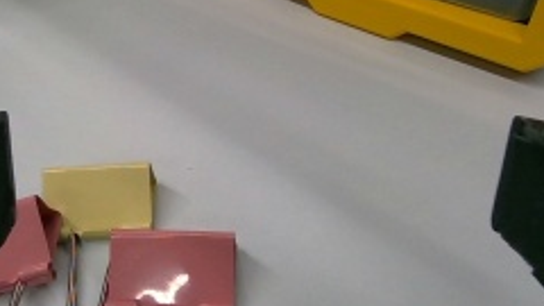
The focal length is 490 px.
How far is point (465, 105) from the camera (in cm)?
22.6
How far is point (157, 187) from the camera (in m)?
0.202
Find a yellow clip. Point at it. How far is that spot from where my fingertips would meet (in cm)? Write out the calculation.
Where the fingertips would meet: pixel (242, 119), depth ~ 11.2 cm
Yellow clip: pixel (100, 198), depth ~ 18.4 cm
Forward = object depth - fingertip depth = 18.4 - 11.2 = 7.2 cm
Right of the fingertips ~ -4.7 cm
Down from the fingertips ~ 3.4 cm
Straight-line distance = sqrt(forward**2 + right**2 + down**2) = sqrt(7.2**2 + (-4.7)**2 + 3.4**2) = 9.2 cm
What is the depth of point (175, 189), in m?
0.200
